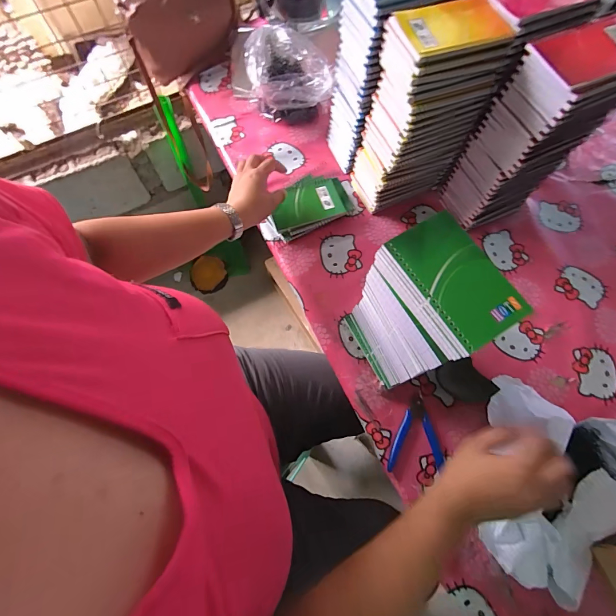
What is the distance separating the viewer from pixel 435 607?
99.8 cm

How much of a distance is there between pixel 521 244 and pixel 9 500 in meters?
0.738

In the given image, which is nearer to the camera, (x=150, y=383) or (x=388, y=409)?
(x=150, y=383)

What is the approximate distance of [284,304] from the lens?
52.23 inches

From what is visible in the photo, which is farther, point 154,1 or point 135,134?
point 135,134

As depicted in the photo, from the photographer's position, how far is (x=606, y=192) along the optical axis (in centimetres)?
67.1

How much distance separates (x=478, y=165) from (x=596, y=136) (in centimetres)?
42.1

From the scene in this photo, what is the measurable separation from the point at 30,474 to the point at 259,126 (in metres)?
0.720

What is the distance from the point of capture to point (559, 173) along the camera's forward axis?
679 mm

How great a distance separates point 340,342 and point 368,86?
39.3 cm

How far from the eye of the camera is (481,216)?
0.621 m

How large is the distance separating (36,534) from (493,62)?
61.3 centimetres

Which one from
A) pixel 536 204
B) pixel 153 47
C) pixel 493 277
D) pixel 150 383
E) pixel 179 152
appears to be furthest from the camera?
pixel 179 152

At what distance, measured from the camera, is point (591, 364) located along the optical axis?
55.0 cm

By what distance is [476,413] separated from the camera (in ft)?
1.702

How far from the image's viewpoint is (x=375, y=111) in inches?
20.70

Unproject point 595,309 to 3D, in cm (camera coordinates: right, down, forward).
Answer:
(49.4, 0.3, 58.5)

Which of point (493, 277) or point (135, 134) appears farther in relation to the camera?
point (135, 134)

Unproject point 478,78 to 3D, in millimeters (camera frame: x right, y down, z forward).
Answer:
(225, -303, 450)

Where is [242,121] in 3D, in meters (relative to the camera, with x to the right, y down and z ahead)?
(-0.138, -0.393, 0.718)

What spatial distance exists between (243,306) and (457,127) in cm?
99.5

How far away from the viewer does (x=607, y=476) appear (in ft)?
1.466

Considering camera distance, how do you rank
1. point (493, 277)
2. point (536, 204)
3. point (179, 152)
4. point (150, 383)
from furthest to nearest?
point (179, 152)
point (536, 204)
point (493, 277)
point (150, 383)
